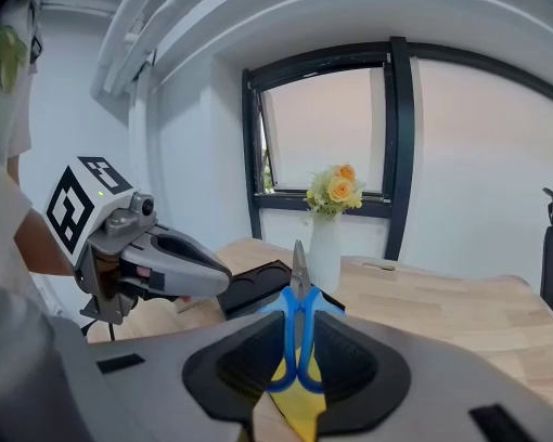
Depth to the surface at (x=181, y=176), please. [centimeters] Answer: 109.7 cm.
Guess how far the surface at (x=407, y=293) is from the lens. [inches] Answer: 14.3 in.
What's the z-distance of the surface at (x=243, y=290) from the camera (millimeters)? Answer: 367 mm.
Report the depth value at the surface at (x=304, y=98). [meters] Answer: 0.910 m.
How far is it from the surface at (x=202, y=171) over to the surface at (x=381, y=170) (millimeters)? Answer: 1073 mm.
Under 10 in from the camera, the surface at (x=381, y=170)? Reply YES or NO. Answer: NO.
